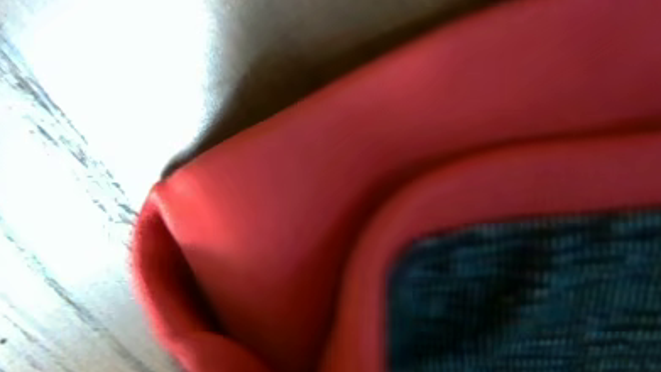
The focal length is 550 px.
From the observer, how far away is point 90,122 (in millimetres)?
73

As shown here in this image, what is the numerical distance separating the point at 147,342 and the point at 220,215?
3.5 centimetres

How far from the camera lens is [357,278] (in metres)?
0.075

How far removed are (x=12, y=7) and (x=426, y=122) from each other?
52 millimetres

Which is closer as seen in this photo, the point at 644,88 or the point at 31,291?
the point at 644,88

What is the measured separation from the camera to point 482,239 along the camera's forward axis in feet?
0.254

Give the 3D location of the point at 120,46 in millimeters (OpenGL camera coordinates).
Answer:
(-26, 17, -68)

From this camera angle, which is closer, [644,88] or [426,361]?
[644,88]

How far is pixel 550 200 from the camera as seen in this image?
7.4cm

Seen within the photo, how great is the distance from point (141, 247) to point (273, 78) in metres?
0.032

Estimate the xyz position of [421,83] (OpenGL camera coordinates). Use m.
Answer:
(0.011, 0.012, -0.067)

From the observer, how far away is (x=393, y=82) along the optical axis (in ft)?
0.220

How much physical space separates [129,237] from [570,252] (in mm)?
64

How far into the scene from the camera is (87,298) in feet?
0.291

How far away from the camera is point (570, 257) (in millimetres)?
78

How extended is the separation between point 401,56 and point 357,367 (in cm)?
4.1

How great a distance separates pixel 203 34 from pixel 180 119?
0.012 m

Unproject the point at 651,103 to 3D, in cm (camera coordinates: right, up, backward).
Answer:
(3.9, 1.0, -6.8)

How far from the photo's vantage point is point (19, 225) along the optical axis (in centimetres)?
8.1

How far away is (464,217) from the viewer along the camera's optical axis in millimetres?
75
